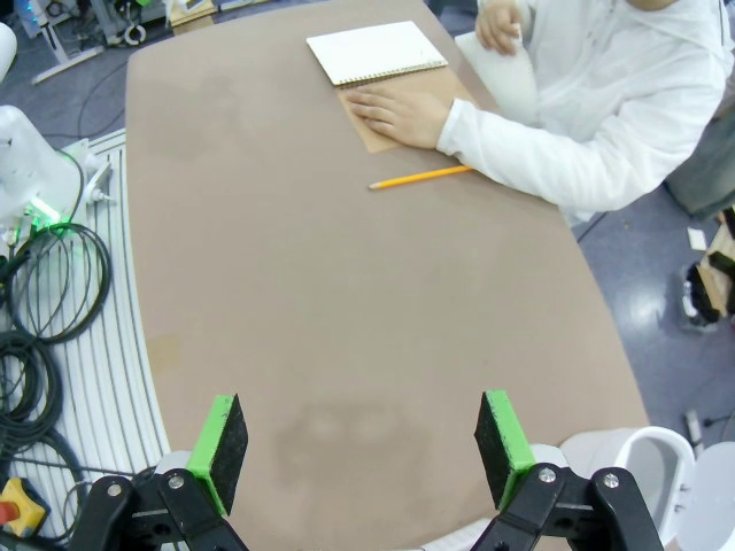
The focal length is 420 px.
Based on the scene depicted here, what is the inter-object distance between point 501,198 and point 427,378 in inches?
10.86

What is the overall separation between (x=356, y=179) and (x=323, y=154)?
0.063 meters

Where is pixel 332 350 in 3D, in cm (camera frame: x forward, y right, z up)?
(47.7, -4.0, -7.5)

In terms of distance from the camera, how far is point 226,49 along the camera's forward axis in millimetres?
633

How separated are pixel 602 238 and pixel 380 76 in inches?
57.72

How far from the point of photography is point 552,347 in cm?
49.8

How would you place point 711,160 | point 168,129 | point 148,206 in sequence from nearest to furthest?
point 148,206, point 168,129, point 711,160

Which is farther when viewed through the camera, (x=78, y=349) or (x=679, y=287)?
(x=679, y=287)

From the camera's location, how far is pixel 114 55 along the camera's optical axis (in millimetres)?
1751

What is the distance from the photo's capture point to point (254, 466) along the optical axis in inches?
16.80

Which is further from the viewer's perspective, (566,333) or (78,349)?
(78,349)

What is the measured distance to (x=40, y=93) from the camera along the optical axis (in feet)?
5.422

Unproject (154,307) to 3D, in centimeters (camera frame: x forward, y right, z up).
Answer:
(47.6, -26.6, -2.7)

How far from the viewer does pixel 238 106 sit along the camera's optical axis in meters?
0.587

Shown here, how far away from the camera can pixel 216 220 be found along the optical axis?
52.0cm

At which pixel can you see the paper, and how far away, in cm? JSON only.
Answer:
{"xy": [508, 71], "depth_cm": 63.0}

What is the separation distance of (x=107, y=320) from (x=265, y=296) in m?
0.334

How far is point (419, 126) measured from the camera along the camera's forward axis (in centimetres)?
55.2
